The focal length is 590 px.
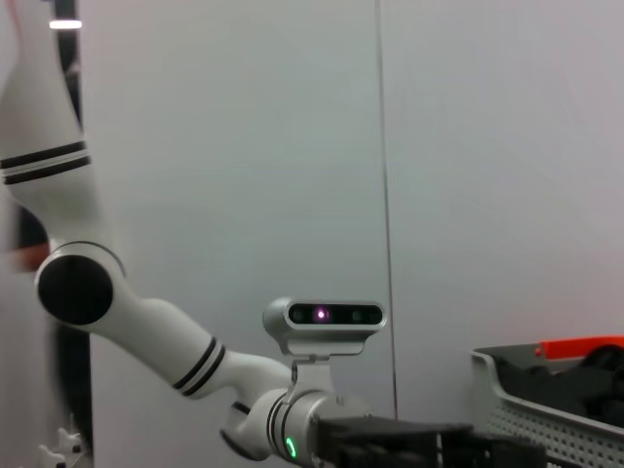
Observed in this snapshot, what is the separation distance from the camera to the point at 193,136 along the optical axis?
81.2 cm

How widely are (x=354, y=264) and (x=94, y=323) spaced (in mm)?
391

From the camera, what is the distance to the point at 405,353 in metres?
0.817

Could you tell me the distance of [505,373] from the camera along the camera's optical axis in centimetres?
64.4

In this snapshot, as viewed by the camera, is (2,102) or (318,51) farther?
(318,51)

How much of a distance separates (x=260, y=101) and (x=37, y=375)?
1.494m

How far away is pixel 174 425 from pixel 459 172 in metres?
0.523

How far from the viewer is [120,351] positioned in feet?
2.608

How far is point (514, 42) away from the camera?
2.793ft

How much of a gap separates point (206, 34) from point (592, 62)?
55.0 centimetres

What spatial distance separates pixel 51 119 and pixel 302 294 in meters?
0.408

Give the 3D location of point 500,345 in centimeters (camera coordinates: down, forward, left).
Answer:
(13.9, 74.9, -23.0)

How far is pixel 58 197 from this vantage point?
0.520 m

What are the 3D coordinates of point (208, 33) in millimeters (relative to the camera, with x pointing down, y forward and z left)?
(-279, 819, 152)

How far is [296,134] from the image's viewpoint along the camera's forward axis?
823 mm

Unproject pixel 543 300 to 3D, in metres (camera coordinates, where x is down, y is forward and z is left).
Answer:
(0.091, 0.832, -0.315)

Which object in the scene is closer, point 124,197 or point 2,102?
point 2,102

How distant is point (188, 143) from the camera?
31.93 inches

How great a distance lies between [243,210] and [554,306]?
455 millimetres

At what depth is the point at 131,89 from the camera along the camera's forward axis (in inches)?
31.76

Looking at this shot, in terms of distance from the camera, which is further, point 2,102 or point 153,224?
point 153,224
